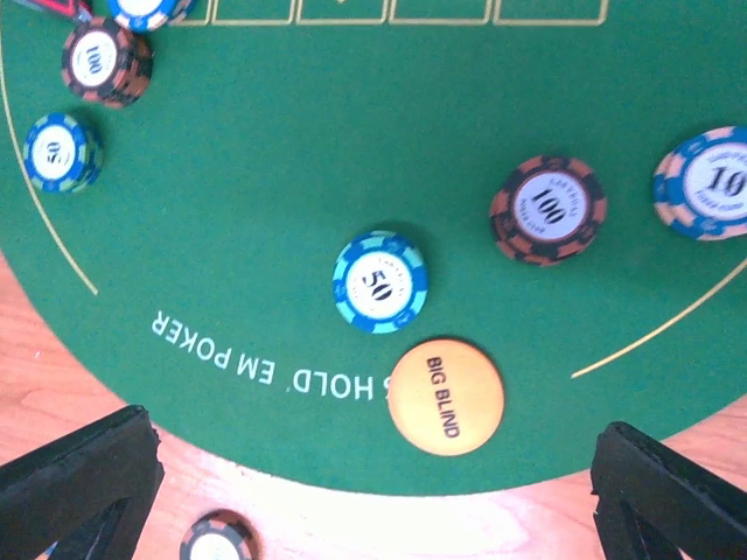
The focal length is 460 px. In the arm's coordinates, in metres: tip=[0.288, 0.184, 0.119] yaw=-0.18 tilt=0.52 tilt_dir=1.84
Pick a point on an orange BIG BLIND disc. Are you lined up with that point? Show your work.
Orange BIG BLIND disc: at (446, 396)
Where the gripper would land: (437, 363)
Gap right in the picture: about 0.003 m
Gap up in the picture: about -0.014 m
Picture right, in the arm's axes = (cos(yaw), sin(yaw)) = (cos(-0.18), sin(-0.18)) = (0.984, -0.179)
Picture up, in the arm's axes = (-sin(yaw), cos(yaw)) = (0.179, 0.984)
Move = gap right * picture right + gap up * picture up = 0.003 * (0.984, -0.179) + (-0.014) * (0.179, 0.984) = (0.000, -0.014) m
New position = tip + move = (0.288, 0.184) + (0.000, -0.014) = (0.288, 0.170) m
Distance to move = sqrt(0.000^2 + (-0.014)^2) = 0.014 m
Lined up (within 0.02 m)? 0.014 < 0.02, so yes
